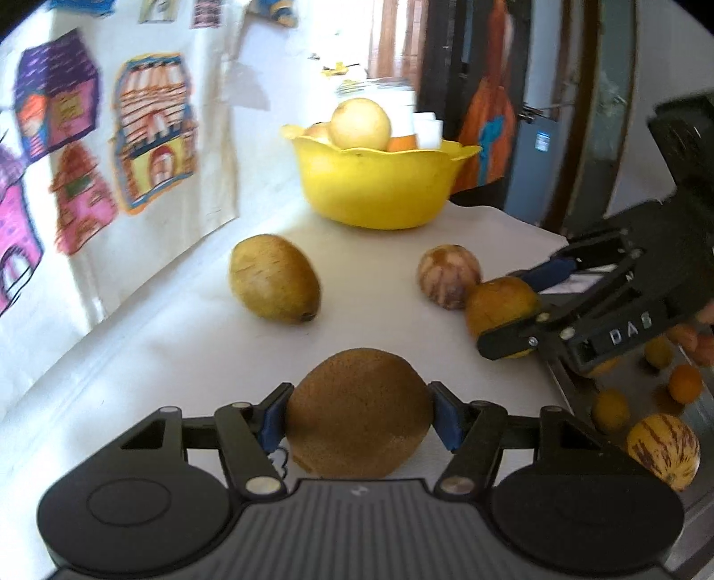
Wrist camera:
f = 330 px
the brown rough-skinned fruit seen at 359,413-to-metal tray seen at 634,379 depth gap (cm): 7.3
dist the brown rough-skinned fruit seen at 359,413 to the metal tray seen at 634,379 (cm): 22.3
point 515,79/point 180,133 farther from lens: point 515,79
